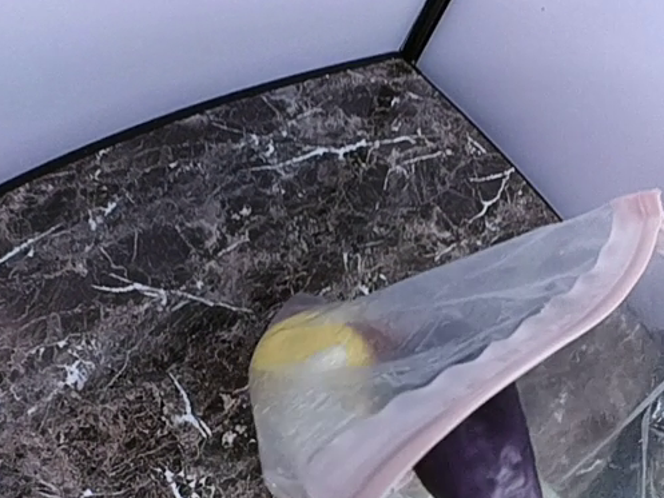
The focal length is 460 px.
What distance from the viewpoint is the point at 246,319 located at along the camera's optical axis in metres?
0.458

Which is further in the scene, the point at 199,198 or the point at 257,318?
the point at 199,198

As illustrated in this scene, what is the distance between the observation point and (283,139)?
603mm

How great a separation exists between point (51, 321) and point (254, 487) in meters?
0.256

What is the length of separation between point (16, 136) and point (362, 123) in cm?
47.4

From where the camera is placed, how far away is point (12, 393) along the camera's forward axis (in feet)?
1.133

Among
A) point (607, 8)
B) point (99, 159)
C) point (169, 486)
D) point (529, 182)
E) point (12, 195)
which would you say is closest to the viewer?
point (169, 486)

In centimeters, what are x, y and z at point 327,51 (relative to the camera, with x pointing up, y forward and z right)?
(32.8, 71.5, -0.7)

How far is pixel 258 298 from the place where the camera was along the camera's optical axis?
18.71 inches

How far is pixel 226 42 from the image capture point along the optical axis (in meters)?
0.559

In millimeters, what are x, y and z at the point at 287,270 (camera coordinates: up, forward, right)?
(-23, 503, -48)

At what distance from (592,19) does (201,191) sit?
62.9 centimetres

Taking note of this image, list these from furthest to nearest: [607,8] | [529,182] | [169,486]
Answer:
[529,182] → [607,8] → [169,486]

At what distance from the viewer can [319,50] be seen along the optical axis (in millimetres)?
698

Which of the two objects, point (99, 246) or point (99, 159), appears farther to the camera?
point (99, 159)

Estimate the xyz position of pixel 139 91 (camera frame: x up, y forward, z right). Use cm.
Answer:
(20.1, 52.4, -24.3)

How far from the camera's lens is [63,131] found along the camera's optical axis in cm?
48.2

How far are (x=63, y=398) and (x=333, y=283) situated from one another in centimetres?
30.9

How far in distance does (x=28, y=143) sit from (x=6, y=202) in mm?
74

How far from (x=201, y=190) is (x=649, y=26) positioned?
26.42 inches

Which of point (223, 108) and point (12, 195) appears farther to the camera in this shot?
point (223, 108)

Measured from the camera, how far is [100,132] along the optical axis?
528 millimetres

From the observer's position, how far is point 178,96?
0.579 meters
